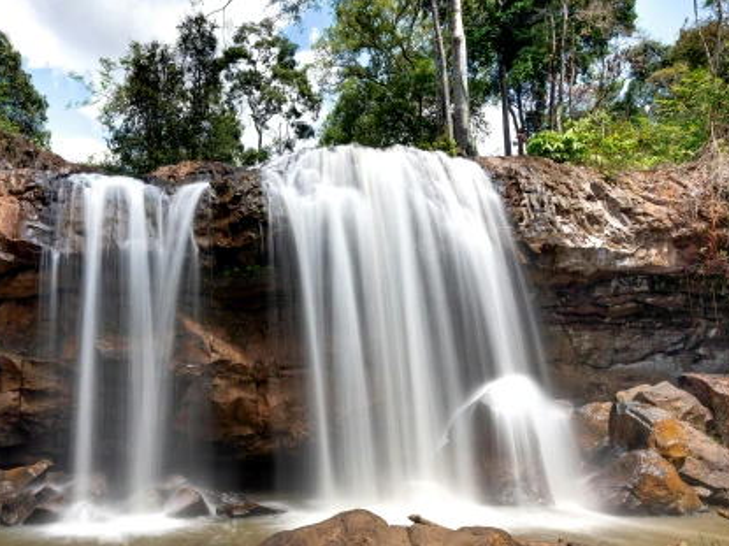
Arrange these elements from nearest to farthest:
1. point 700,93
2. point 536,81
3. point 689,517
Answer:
point 689,517 → point 700,93 → point 536,81

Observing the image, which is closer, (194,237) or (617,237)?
(194,237)

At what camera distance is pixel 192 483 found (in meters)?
9.78

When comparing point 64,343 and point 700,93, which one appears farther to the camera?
point 700,93

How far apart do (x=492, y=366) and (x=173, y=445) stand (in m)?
6.12

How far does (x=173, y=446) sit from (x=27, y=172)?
5401 mm

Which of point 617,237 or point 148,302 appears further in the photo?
point 617,237

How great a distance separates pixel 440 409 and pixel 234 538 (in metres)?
4.85

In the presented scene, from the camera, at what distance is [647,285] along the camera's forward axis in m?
12.0

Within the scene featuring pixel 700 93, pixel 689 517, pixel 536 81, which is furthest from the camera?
pixel 536 81

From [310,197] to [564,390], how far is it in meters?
6.55

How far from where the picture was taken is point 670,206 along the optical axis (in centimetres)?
1175

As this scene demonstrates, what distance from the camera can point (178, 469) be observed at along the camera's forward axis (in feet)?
33.3

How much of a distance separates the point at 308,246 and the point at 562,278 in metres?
4.89

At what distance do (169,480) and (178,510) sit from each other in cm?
141

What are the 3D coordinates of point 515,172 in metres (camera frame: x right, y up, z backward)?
(2.65, 1.81, -11.30)

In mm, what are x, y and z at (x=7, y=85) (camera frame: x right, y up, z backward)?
(-11887, 6239, -17637)

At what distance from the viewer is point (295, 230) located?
9.92 m

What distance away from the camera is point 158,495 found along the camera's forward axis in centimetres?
869

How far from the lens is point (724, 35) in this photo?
737 inches

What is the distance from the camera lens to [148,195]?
9.45m

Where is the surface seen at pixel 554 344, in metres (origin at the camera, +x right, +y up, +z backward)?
(3.65, -1.49, -12.18)

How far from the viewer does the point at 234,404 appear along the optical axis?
9.94m
